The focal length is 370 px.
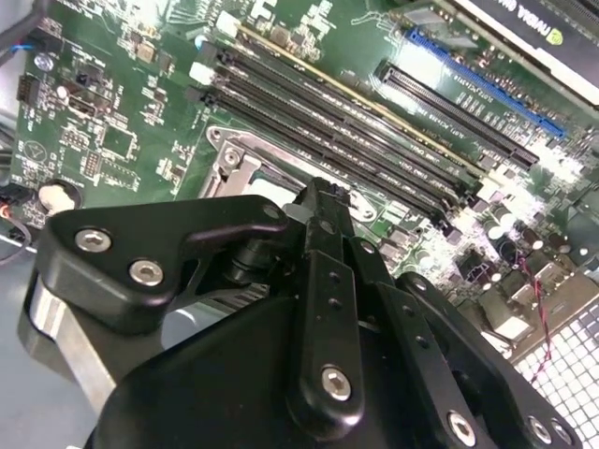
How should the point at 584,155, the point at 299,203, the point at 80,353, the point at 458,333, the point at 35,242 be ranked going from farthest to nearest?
the point at 35,242
the point at 584,155
the point at 299,203
the point at 458,333
the point at 80,353

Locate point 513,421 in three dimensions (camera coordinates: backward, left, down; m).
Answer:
(-0.078, -0.046, 0.042)

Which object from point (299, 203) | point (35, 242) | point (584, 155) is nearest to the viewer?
point (299, 203)

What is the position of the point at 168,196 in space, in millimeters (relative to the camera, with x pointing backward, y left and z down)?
(-213, 74, -15)

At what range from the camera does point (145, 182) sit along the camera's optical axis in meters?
0.209

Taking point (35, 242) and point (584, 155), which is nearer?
point (584, 155)

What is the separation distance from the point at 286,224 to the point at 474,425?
0.067 m

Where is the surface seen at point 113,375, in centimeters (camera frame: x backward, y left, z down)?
(-6.1, 3.0, 2.5)

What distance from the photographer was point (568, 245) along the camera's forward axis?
20.3cm

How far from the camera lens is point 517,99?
16.7 centimetres

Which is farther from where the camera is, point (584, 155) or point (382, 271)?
point (584, 155)

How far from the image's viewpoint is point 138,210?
0.270ft

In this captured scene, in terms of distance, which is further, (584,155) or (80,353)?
(584,155)

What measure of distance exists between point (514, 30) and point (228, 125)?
130 mm

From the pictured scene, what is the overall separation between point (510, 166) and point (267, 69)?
0.134 m

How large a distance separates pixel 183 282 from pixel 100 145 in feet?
0.469

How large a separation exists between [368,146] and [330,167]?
0.022 m

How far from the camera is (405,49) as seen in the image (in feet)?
0.552

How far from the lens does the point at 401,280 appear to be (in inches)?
4.71

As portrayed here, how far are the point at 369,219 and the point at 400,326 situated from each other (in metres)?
0.132

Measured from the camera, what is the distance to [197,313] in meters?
0.251

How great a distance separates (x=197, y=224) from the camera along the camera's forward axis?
89 millimetres

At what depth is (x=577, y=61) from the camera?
0.346 ft
